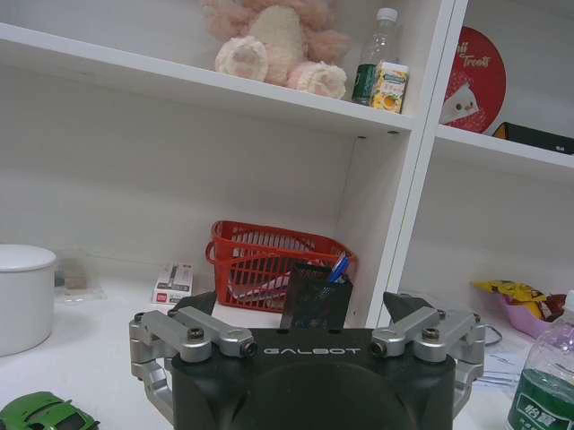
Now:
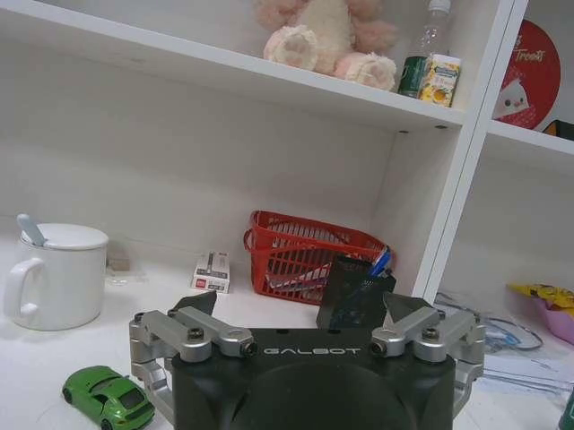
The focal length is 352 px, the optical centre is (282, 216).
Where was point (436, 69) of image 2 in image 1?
[385, 76]
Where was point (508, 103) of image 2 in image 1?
[458, 107]
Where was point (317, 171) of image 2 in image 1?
[279, 179]
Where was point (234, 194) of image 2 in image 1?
[197, 205]
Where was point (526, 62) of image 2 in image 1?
[473, 67]
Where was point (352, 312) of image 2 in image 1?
[312, 319]
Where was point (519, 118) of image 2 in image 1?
[470, 121]
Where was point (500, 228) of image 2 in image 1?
[461, 228]
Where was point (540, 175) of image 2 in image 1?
[495, 174]
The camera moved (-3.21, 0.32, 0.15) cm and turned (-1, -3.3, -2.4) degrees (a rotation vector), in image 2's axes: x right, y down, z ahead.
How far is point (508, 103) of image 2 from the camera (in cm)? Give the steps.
In image 1: (458, 107)
Lens distortion: small
Corrected for the turn = (458, 107) rotated by (1, 3.3, 2.4) degrees = (490, 105)
Parallax in x = 490 − 508 = -18 px
Pixels from centre = 490 − 282 = 208 px
Depth = (focal length × move right − pixels from centre × move ahead) ÷ parallax = (352 × (-3.21) − 208 × 0.15) ÷ (-18) = (-1129.92 − 31.2) ÷ (-18) = -1161.12 ÷ (-18) = 64.5 cm
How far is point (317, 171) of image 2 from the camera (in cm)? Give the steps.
In image 1: (279, 179)
Lens distortion: small
Corrected for the turn = (279, 179) rotated by (1, 3.3, 2.4) degrees = (301, 173)
Parallax in x = 301 − 317 = -16 px
Pixels from centre = 301 − 282 = 19 px
Depth = (focal length × move right − pixels from centre × move ahead) ÷ parallax = (352 × (-3.21) − 19 × 0.15) ÷ (-16) = (-1129.92 − 2.85) ÷ (-16) = -1132.77 ÷ (-16) = 70.8 cm
